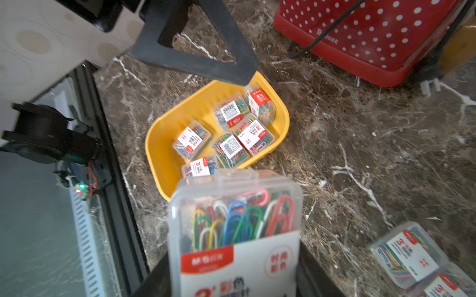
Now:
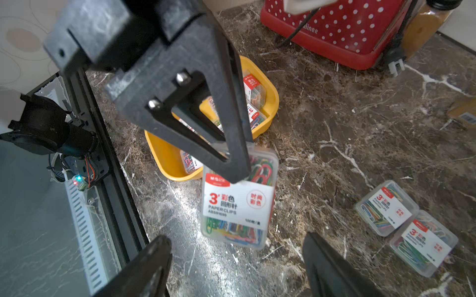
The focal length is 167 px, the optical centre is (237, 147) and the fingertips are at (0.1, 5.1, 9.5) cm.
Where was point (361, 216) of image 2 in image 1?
[376, 258]
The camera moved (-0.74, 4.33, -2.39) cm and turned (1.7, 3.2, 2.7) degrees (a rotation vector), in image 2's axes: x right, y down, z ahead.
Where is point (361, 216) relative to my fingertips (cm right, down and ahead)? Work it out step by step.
Match in image 1: (376, 258)
Lens distortion: small
Corrected for the turn = (376, 258) rotated by (-1.7, -3.2, -2.7) degrees = (368, 254)
Parallax in y = 254 - 216 = 38 px
Pixels from centre = 254 - 147 = 107 px
Depth = (focal length * move down - pixels from centre * move ahead) / parallax = (167 * 4.33 - 107 * (-2.39)) / 38 = (723.11 - (-255.73)) / 38 = 978.84 / 38 = 25.8 cm
Right of the camera ~ 19.3 cm
Down from the camera ~ 10.0 cm
From the fingertips = (right, down, depth) - fingertips = (19.3, 10.0, 25.8) - (0.1, 5.1, 9.5) = (19.2, 4.9, 16.3) cm
Would the fingertips close on that exact spot? no
